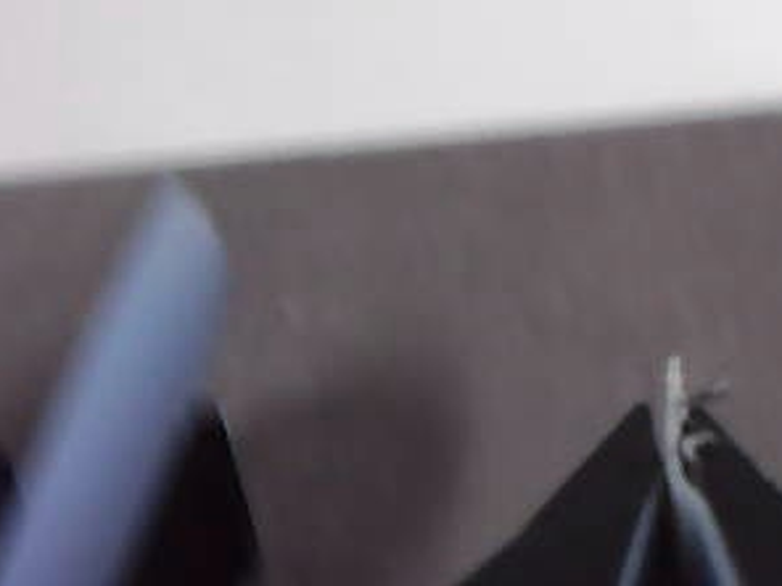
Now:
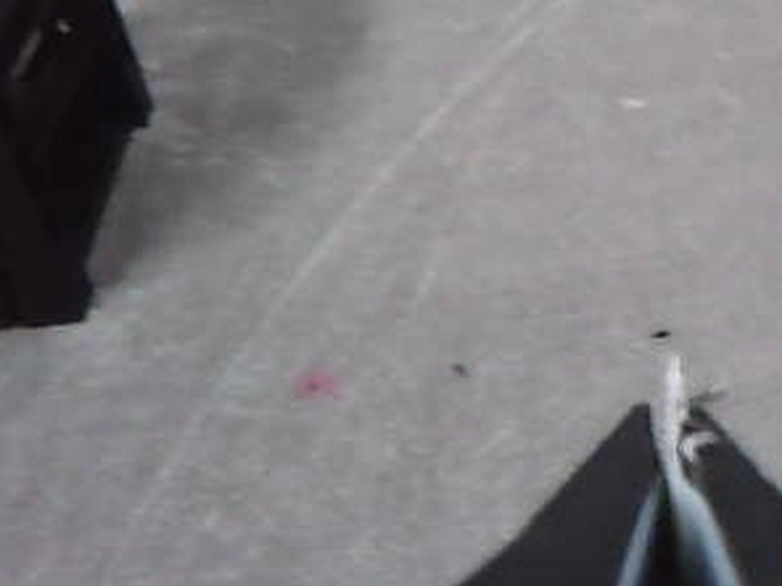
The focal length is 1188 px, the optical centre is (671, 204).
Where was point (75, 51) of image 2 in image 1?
[203, 559]
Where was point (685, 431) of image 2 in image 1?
on the gripper
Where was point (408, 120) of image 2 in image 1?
out of view
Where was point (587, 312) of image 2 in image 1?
out of view
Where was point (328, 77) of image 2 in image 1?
[421, 526]
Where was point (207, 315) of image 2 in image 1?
out of view
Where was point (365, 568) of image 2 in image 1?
out of view
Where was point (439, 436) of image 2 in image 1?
out of view
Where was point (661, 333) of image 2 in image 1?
out of view
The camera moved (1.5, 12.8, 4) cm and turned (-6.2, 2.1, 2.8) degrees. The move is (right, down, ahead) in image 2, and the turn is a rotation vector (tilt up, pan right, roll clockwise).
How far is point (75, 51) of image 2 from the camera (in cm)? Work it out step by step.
In image 1: (203, 559)
Lens distortion: small
Without the rotation = (203, 559) rotated by (6.2, -2.1, -2.8) degrees = (180, 450)
Shift in y = 450 - 51 = 399 px
Pixels from centre = 450 - 204 = 246 px
Depth = (focal length × move down - pixels from centre × move ahead) / shift = (1188 × 12.8 - 246 × 4) / 399 = (15206.4 - 984) / 399 = 14222.4 / 399 = 35.6 cm
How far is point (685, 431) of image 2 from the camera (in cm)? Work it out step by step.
In image 1: it moves with the camera, so can't triangulate
Depth ≈ 12.2 cm
